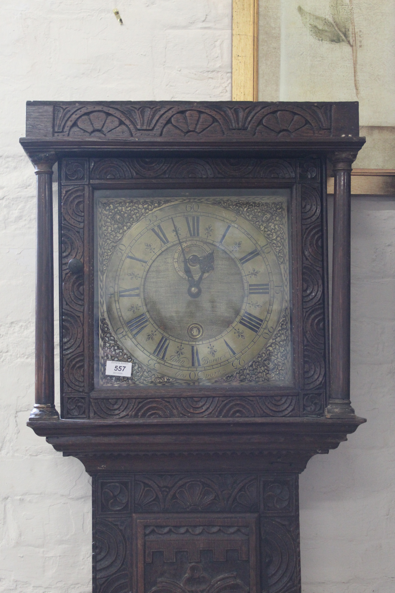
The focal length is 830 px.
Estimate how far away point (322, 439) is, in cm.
120.6
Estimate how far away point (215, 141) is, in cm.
119.6
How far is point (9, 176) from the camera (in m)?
1.355
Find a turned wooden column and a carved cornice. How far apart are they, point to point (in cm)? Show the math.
Turned wooden column: at (44, 290), depth ~ 119.6 cm
Carved cornice: at (191, 125), depth ~ 120.4 cm
Difference across the image ~ 31.9 cm
Depth difference = 120.4 - 119.6 = 0.8 cm
Straight-line distance = sqrt(difference across the image**2 + depth difference**2) = sqrt(31.9**2 + 0.8**2) = 31.9 cm
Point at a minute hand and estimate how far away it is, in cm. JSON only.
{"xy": [185, 260], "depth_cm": 123.5}
